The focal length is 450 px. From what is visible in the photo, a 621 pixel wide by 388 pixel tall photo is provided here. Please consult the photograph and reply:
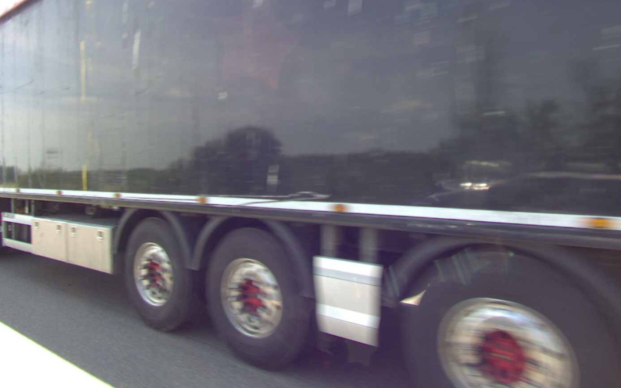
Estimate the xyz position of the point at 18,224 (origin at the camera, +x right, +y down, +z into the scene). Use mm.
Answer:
(-4218, 430, 6196)

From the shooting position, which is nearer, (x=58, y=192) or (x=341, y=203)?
(x=341, y=203)

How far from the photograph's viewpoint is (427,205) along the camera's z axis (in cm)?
243

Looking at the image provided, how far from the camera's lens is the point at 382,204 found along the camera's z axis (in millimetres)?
2579

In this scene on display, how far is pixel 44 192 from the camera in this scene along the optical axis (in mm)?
5285

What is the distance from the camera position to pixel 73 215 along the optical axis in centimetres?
569

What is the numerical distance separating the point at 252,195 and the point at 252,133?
43 cm

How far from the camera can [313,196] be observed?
9.44 feet

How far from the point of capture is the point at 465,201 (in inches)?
92.4

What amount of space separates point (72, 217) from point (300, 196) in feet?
17.2

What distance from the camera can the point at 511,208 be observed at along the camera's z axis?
2.21 metres

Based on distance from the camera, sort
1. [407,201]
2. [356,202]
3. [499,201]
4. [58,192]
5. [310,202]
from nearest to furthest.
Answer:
[499,201]
[407,201]
[356,202]
[310,202]
[58,192]

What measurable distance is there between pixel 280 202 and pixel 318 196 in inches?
13.3

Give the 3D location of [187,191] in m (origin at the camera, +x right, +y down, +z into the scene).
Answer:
(-1.01, -0.02, 3.62)

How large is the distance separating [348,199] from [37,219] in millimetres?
5608

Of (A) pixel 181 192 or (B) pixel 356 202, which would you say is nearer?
(B) pixel 356 202

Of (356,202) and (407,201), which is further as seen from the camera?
(356,202)

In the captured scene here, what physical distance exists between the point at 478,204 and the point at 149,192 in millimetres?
2770

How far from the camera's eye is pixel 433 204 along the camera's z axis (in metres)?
2.42

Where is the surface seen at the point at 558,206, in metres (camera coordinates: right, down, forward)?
(1.13, 0.05, 2.13)

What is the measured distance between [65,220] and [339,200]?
5552 mm

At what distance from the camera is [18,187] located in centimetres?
582

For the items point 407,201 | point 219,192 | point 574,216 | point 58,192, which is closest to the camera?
point 574,216
